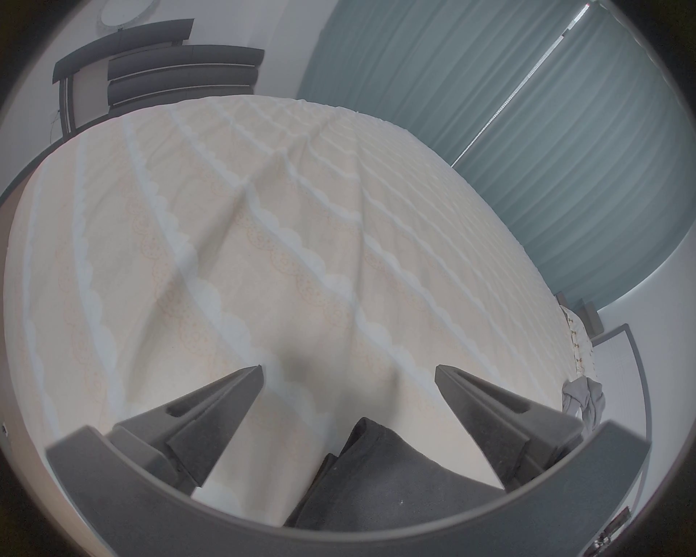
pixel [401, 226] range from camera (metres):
0.24
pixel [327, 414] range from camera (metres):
0.10
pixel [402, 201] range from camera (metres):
0.28
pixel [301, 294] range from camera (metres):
0.13
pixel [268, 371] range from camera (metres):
0.10
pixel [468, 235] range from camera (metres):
0.36
